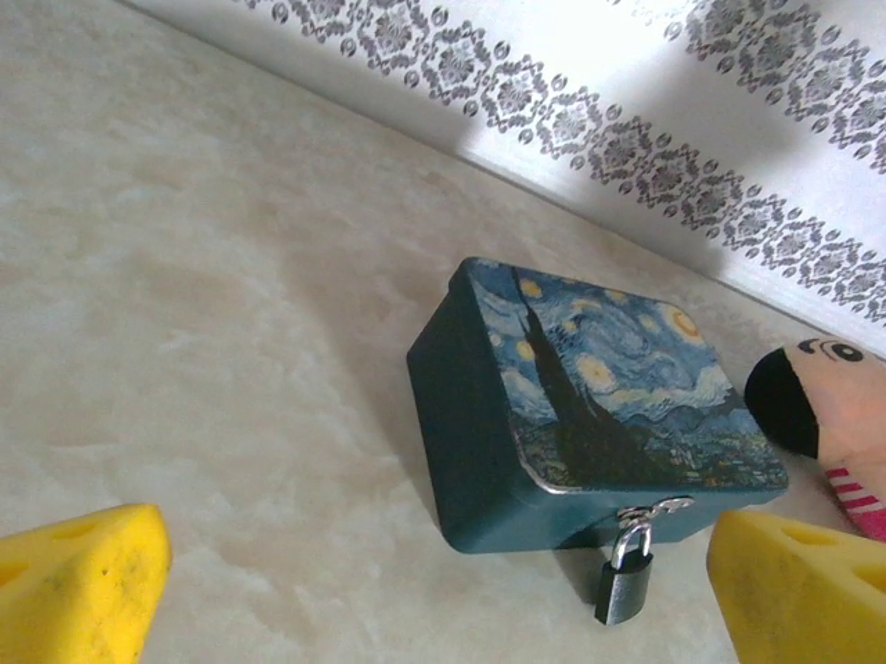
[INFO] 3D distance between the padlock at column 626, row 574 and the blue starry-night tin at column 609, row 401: 8.2 cm
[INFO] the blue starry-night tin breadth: 18.2 cm
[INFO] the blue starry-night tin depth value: 25.4 cm
